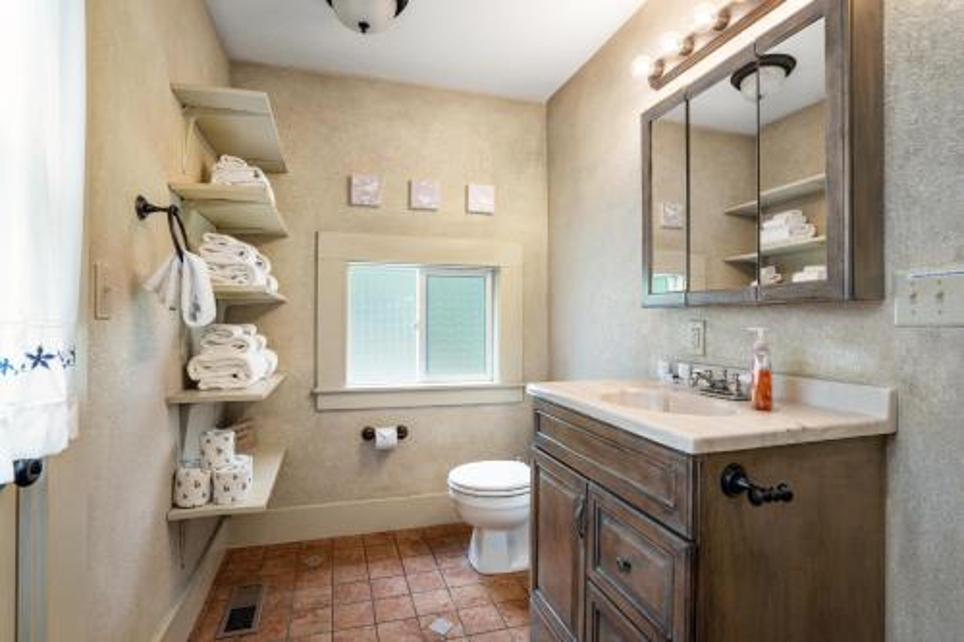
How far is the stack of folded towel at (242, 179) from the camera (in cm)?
182.2
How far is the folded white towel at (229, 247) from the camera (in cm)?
182.6
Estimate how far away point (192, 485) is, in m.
1.670
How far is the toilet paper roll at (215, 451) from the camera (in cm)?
176.1
